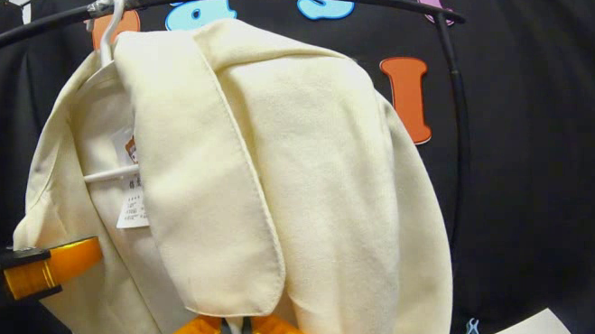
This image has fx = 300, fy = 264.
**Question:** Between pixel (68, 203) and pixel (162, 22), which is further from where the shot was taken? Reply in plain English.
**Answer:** Between pixel (162, 22) and pixel (68, 203), the more distant from the lens is pixel (162, 22).

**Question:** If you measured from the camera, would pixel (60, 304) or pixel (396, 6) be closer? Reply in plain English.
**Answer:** Of pixel (60, 304) and pixel (396, 6), nearest the camera position is pixel (60, 304).

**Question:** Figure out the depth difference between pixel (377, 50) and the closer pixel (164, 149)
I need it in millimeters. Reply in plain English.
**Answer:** The front-to-back separation from pixel (164, 149) back to pixel (377, 50) is 717 mm.

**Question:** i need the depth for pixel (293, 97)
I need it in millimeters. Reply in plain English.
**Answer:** Along the camera's viewing axis, pixel (293, 97) is 144 mm out.

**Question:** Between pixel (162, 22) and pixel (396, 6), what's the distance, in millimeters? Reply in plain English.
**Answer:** Measured point to point, pixel (162, 22) and pixel (396, 6) are 836 mm apart.

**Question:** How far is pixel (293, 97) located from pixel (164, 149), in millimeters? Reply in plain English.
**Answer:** The Euclidean distance from pixel (293, 97) to pixel (164, 149) measures 71 mm.

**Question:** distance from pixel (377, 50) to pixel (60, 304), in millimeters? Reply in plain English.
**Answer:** Straight-line distance, pixel (377, 50) to pixel (60, 304): 1006 mm.

